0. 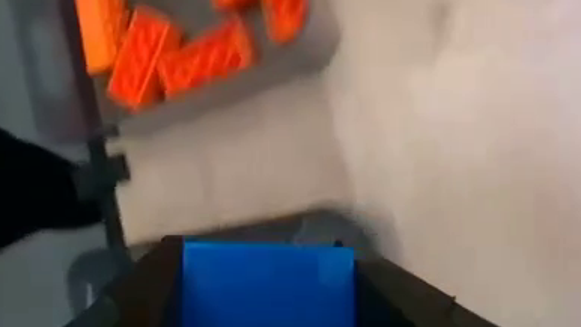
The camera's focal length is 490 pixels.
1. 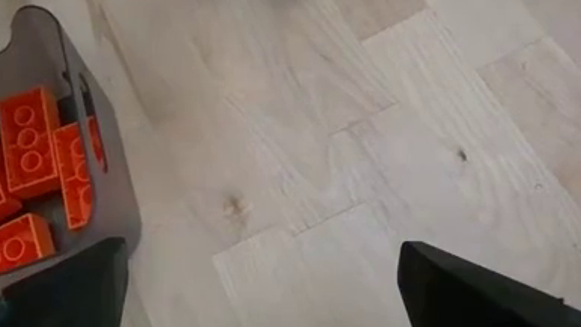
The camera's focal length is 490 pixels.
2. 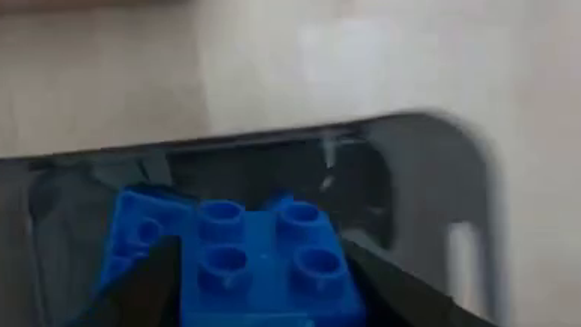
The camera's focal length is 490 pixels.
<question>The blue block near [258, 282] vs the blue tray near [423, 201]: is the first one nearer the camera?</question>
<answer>yes</answer>
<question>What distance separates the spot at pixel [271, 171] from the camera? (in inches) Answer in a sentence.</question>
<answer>Along the camera's viewing axis, the spot at pixel [271, 171] is 9.1 inches out.</answer>
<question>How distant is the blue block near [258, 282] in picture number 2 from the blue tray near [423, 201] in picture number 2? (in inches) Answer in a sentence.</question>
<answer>Measured point to point, the blue tray near [423, 201] in picture number 2 and the blue block near [258, 282] in picture number 2 are 6.6 inches apart.</answer>
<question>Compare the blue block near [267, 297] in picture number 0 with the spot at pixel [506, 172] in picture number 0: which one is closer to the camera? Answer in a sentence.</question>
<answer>In the depth comparison of the blue block near [267, 297] in picture number 0 and the spot at pixel [506, 172] in picture number 0, the closer one is the blue block near [267, 297] in picture number 0.</answer>
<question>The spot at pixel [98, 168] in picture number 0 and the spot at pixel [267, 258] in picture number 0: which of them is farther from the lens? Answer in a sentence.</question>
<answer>Given the spot at pixel [98, 168] in picture number 0 and the spot at pixel [267, 258] in picture number 0, the farther one from the lens is the spot at pixel [98, 168] in picture number 0.</answer>
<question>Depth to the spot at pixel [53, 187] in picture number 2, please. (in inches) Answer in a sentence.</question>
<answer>The spot at pixel [53, 187] in picture number 2 has a depth from the camera of 8.9 inches.</answer>
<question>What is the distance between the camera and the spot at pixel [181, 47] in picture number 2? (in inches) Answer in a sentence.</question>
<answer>Measured from the camera, the spot at pixel [181, 47] in picture number 2 is 8.8 inches away.</answer>
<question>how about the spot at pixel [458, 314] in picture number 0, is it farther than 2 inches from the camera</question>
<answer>yes</answer>
